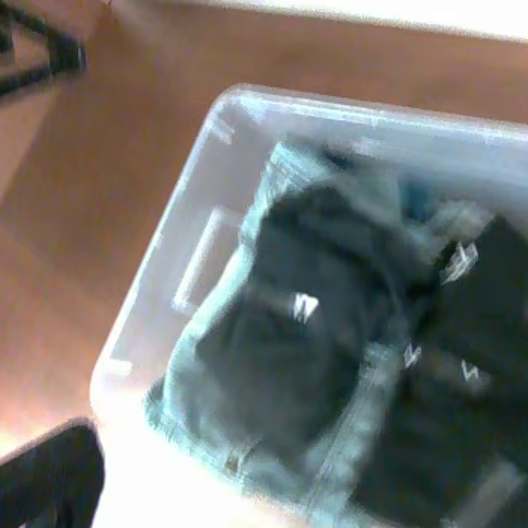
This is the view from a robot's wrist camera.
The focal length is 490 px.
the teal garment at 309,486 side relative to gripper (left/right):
Left
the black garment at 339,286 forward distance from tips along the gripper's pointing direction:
8 in
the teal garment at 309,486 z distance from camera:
12 in
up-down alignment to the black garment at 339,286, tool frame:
3 in down
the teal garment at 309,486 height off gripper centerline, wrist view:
7 in down
